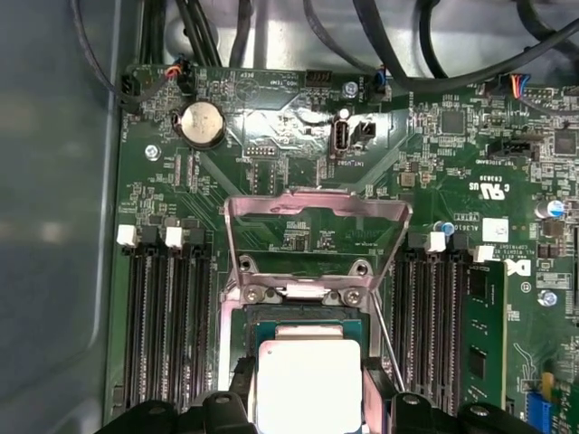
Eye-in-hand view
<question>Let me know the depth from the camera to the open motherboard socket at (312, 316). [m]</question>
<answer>0.158 meters</answer>
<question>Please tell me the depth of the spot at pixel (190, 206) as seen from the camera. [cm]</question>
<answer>17.2 centimeters</answer>
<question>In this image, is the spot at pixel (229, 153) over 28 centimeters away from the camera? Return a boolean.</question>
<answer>False</answer>
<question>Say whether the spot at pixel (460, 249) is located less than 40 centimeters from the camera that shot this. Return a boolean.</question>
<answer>True</answer>
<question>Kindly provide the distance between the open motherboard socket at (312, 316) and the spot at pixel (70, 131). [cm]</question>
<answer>12.3 centimeters</answer>
